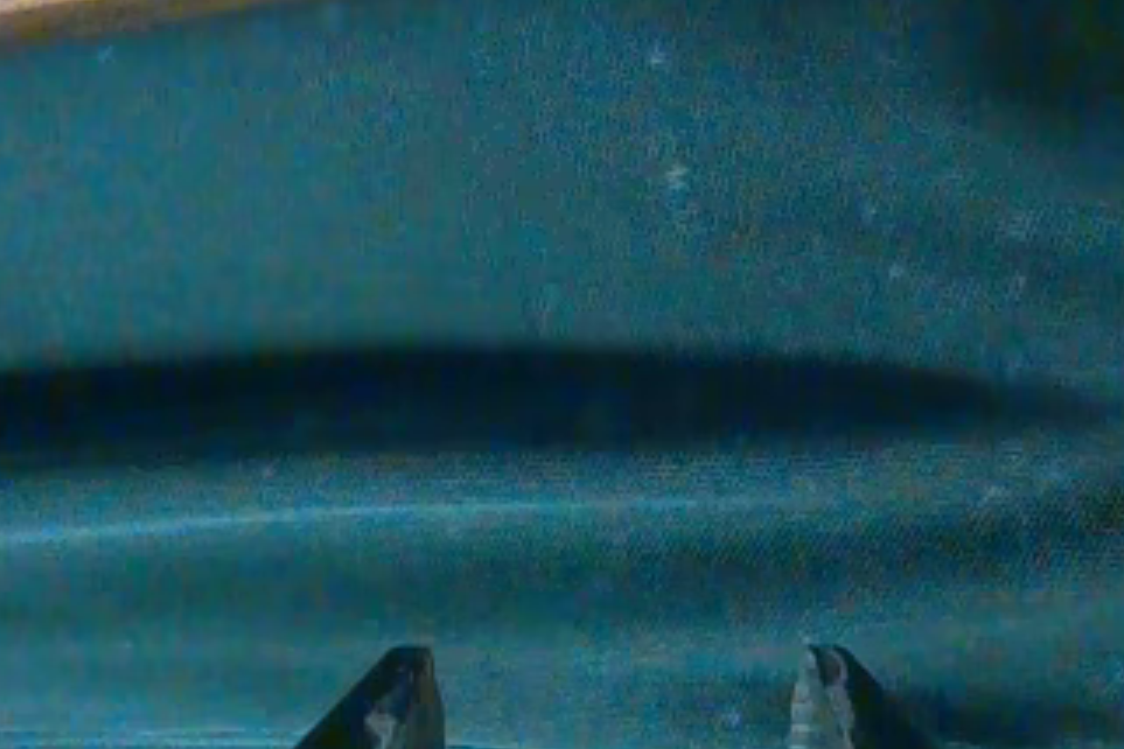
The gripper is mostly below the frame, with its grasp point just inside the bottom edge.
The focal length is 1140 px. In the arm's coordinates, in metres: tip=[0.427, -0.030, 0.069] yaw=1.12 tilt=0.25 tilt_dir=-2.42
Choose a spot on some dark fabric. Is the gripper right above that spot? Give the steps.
Dark fabric: pixel (625, 320)
Going straight down, the gripper lands at: (741, 395)
Error right in the picture ≈ -0.017 m
Error up in the picture ≈ 0.010 m
Picture right, in the arm's axes = (cos(yaw), sin(yaw)) = (cos(1.12), sin(1.12)) = (0.436, 0.900)
Picture up, in the arm's axes = (-sin(yaw), cos(yaw)) = (-0.900, 0.436)
Move = error right · picture right + error up · picture up = -0.017 · (0.436, 0.900) + 0.010 · (-0.900, 0.436) = (-0.016, -0.011) m
Target = tip + move = (0.427, -0.030) + (-0.016, -0.011) = (0.411, -0.041) m
Length of the move = √((-0.016)² + (-0.011)²) = 0.019 m
Lined up (within 0.02 m)? 0.019 < 0.02, so yes
